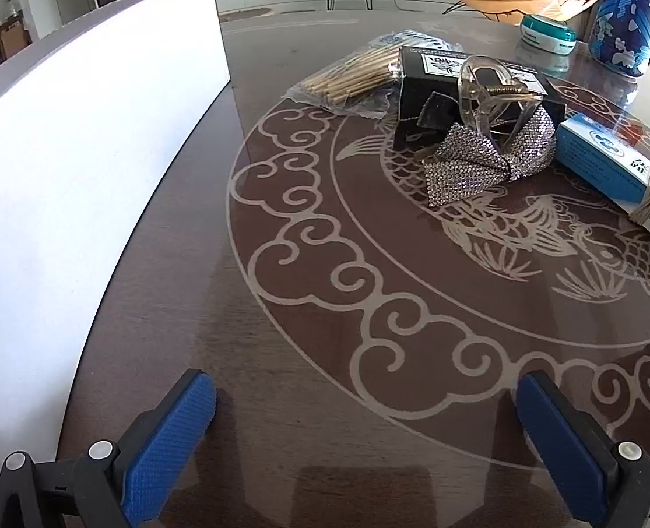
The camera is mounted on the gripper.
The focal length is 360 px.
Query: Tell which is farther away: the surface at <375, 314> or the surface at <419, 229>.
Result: the surface at <419, 229>
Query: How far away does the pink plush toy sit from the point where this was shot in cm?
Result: no pink plush toy visible
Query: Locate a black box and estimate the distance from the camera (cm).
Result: <431, 82>, 17.5 centimeters
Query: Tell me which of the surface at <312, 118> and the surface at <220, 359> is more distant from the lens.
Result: the surface at <312, 118>
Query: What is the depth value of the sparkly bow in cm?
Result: 14.9 centimeters
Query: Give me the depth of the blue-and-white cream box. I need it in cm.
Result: 13.3 centimeters
